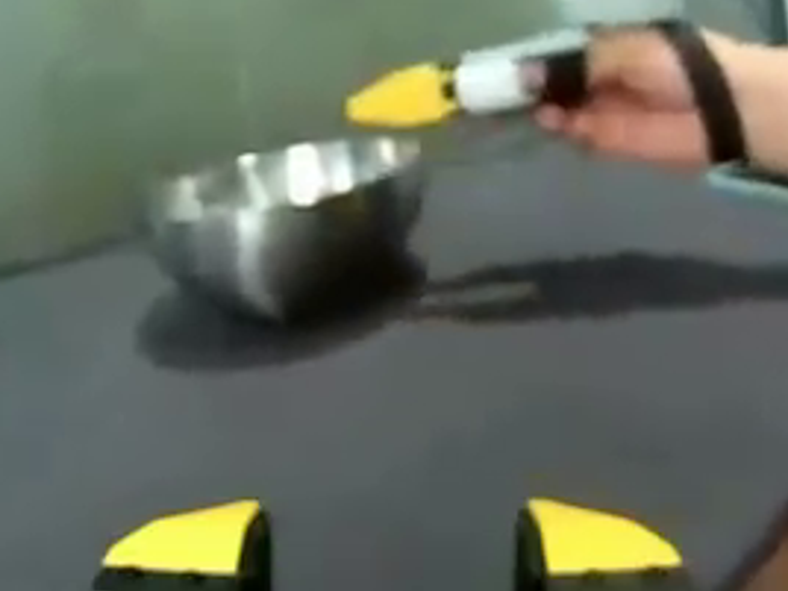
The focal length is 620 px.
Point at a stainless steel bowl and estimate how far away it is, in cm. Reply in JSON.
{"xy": [295, 230], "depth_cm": 32.4}
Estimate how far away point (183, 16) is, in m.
0.732
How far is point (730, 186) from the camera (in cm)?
49.6
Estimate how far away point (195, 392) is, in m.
0.319
